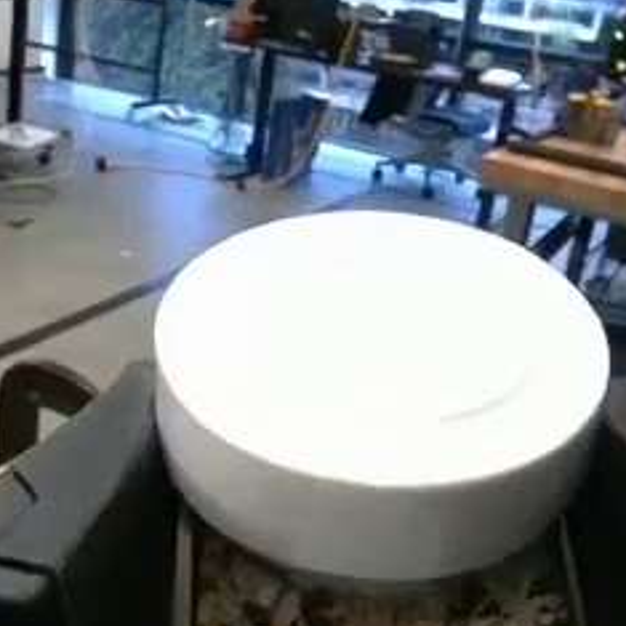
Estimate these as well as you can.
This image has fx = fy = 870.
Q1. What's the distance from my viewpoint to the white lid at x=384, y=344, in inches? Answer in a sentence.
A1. From the lens, the white lid at x=384, y=344 is about 3.5 inches away.

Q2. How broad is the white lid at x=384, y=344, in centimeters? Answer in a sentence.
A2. The white lid at x=384, y=344 measures 4.1 centimeters across.

